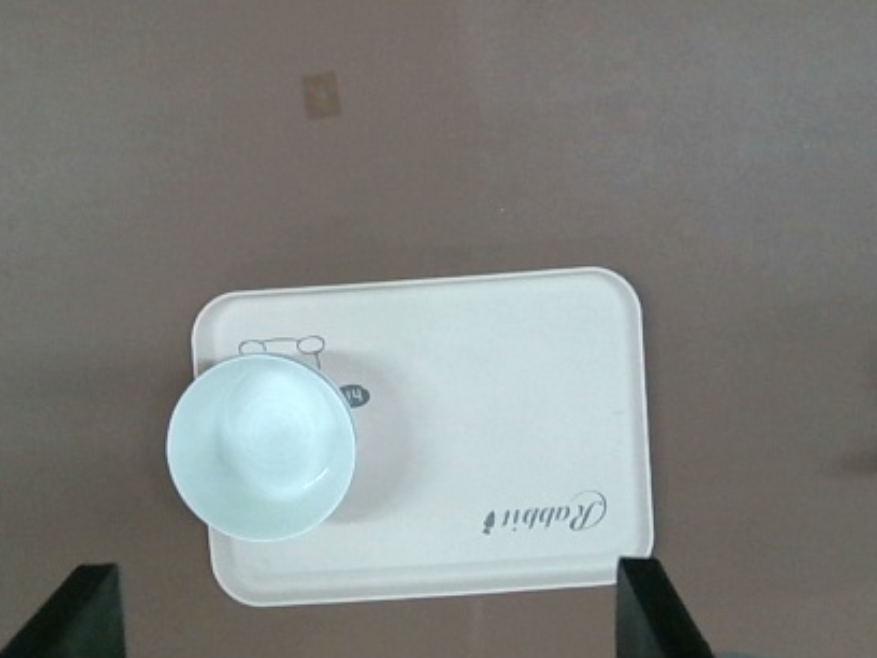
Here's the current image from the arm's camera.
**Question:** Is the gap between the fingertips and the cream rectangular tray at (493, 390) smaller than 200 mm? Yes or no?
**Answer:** No.

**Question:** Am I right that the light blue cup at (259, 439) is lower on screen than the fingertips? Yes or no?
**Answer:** No.

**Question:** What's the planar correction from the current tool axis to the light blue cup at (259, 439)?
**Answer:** Left 103 mm and down 94 mm.

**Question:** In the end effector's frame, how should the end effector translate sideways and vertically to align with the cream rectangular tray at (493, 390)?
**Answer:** Right 56 mm and down 63 mm.

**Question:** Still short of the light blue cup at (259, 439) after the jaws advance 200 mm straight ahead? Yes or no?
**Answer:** Yes.

